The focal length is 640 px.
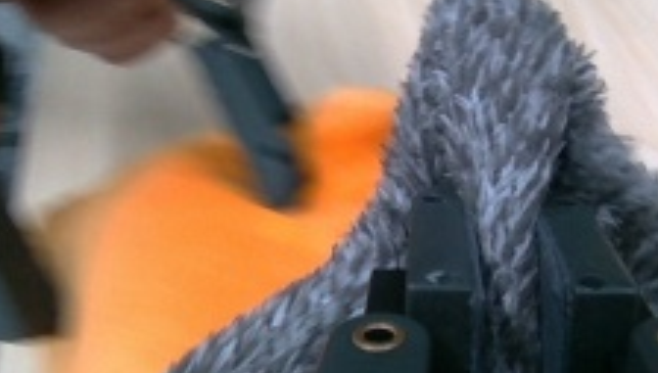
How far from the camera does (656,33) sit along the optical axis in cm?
27.1

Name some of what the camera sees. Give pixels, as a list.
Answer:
- fur (497, 86)

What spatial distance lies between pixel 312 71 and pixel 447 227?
0.738 ft

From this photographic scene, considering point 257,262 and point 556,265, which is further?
point 257,262

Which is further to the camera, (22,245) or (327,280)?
(22,245)

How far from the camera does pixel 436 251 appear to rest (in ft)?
0.254

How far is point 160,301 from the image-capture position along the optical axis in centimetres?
12.2

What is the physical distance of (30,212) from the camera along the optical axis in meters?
0.280

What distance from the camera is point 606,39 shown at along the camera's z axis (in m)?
0.275

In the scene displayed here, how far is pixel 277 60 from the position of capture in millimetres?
311

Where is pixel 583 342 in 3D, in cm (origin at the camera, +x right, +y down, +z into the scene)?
(2.8, 1.7, 6.7)

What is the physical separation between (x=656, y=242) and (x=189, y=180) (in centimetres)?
9.6

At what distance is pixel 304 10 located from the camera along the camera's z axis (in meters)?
0.331

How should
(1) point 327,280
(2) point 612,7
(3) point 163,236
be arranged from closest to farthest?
(1) point 327,280 < (3) point 163,236 < (2) point 612,7

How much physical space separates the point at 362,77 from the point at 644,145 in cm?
12.6

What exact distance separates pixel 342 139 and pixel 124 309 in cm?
5.3

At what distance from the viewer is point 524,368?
0.080m

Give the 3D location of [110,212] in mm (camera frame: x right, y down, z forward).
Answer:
(-46, 6, 144)
